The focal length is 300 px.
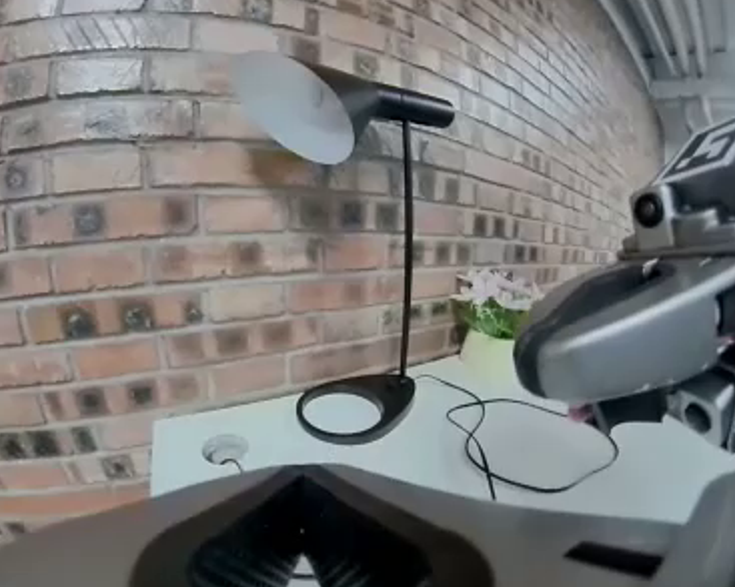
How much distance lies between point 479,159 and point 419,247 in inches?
9.82

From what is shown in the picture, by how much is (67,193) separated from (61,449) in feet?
1.166

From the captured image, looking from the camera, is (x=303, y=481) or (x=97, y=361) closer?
(x=303, y=481)

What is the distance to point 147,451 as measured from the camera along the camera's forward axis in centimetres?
33.1

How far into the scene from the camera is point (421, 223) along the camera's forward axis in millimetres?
548

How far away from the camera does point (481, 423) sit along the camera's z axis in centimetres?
42.8

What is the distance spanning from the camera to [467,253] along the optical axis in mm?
638

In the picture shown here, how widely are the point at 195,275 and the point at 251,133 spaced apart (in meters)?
0.200

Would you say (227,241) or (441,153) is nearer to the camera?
(227,241)

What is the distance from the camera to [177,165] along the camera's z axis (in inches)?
11.94

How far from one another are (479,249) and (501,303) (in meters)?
0.147

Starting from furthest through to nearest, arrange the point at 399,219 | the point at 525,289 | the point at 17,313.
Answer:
1. the point at 525,289
2. the point at 399,219
3. the point at 17,313

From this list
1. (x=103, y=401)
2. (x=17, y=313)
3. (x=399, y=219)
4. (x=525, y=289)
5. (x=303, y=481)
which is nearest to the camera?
(x=303, y=481)

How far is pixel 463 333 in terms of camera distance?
2.220 ft

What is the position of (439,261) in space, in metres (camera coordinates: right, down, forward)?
(0.138, -0.061, 0.592)

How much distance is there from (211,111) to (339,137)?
166 mm

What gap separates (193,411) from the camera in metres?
0.366

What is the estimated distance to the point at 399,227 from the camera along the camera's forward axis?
519 mm

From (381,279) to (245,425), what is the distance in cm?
31.6

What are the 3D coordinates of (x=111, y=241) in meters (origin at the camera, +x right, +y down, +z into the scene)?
(-0.293, -0.068, 0.272)

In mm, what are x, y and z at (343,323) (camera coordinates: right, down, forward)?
(-38, 49, 491)

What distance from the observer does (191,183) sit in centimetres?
31.7

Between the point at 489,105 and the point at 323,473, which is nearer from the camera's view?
the point at 323,473
